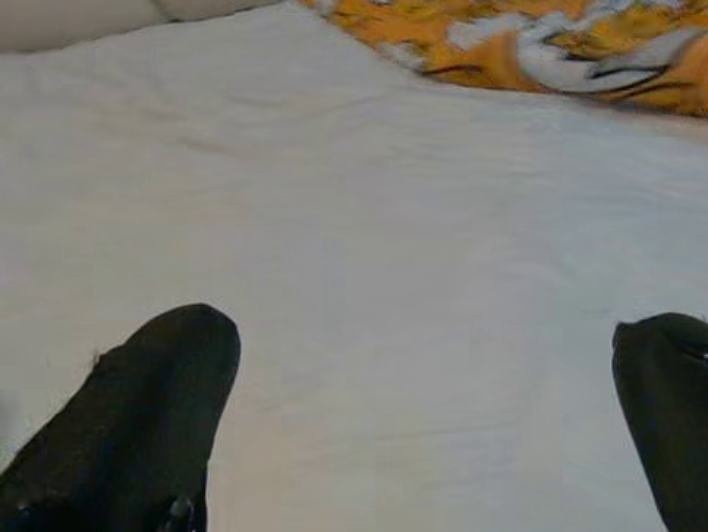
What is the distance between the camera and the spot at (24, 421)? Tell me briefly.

The distance between the lens and the spot at (24, 421) is 0.322 metres.

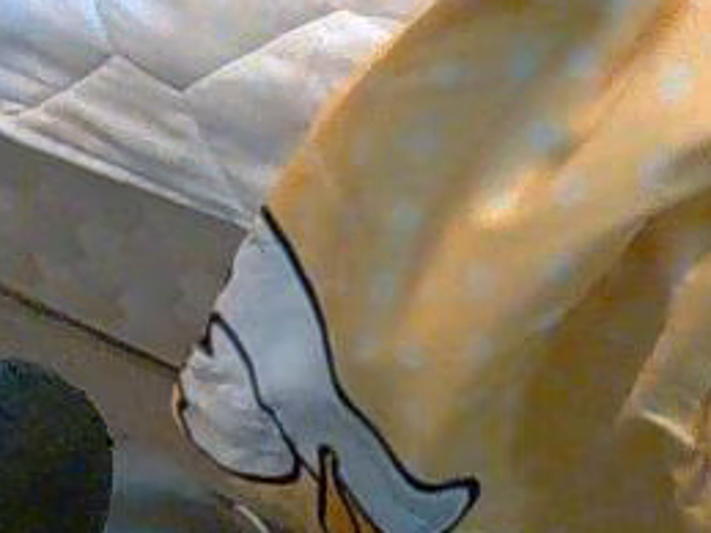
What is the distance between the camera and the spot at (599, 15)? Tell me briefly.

The distance between the lens and the spot at (599, 15) is 0.347 metres.

